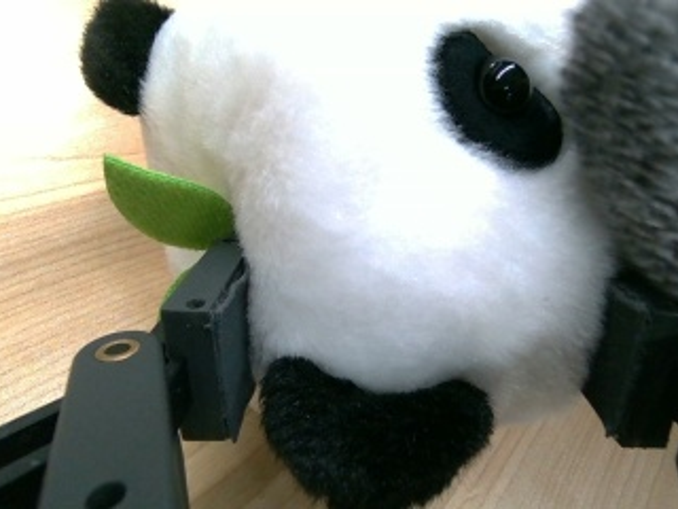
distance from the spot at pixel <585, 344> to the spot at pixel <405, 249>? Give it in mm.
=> Roughly 33 mm in a straight line.
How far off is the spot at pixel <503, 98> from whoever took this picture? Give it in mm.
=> About 73 mm.
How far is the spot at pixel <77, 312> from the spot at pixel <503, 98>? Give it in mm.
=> I get 117 mm.
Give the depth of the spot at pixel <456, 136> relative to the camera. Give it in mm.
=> Maybe 73 mm.
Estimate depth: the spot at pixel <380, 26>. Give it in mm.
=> About 74 mm.
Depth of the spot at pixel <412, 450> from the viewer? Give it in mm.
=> The depth is 74 mm.
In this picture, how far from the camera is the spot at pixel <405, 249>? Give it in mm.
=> Depth: 72 mm.
